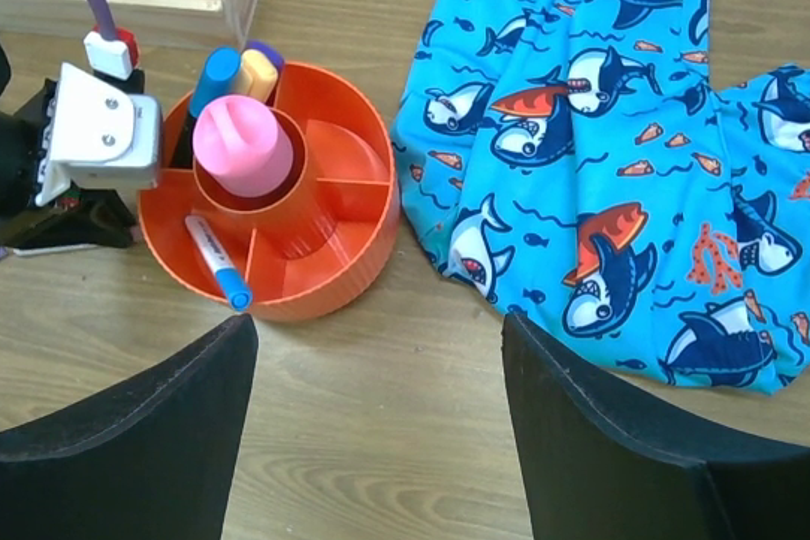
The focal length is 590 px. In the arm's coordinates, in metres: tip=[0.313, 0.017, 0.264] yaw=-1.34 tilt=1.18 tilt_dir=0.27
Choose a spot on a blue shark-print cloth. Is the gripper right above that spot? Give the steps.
Blue shark-print cloth: at (670, 222)
Spot straight below the gripper: (419, 394)
Gap right in the picture ≈ 0.157 m
Gap up in the picture ≈ 0.098 m
Picture right, in the arm's axes = (cos(yaw), sin(yaw)) = (cos(-1.34), sin(-1.34)) = (0.229, -0.973)
Picture up, in the arm's axes = (-sin(yaw), cos(yaw)) = (0.973, 0.229)
Move = gap right × picture right + gap up × picture up = 0.157 × (0.229, -0.973) + 0.098 × (0.973, 0.229) = (0.131, -0.130) m
New position = tip + move = (0.313, 0.017) + (0.131, -0.130) = (0.444, -0.113) m
Distance to move = √(0.131² + (-0.130)²) = 0.185 m
Lined up (within 0.02 m)? 0.185 ≥ 0.02, so no
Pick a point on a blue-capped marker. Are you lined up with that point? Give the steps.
Blue-capped marker: at (221, 68)
Spot straight below the gripper: (419, 394)
Gap right in the picture ≈ -0.090 m
Gap up in the picture ≈ 0.150 m
Picture right, in the arm's axes = (cos(yaw), sin(yaw)) = (cos(-1.34), sin(-1.34)) = (0.229, -0.973)
Picture up, in the arm's axes = (-sin(yaw), cos(yaw)) = (0.973, 0.229)
Move = gap right × picture right + gap up × picture up = -0.090 × (0.229, -0.973) + 0.150 × (0.973, 0.229) = (0.125, 0.122) m
New position = tip + move = (0.313, 0.017) + (0.125, 0.122) = (0.438, 0.139) m
Distance to move = √(0.125² + 0.122²) = 0.175 m
Lined up (within 0.02 m)? 0.175 ≥ 0.02, so no
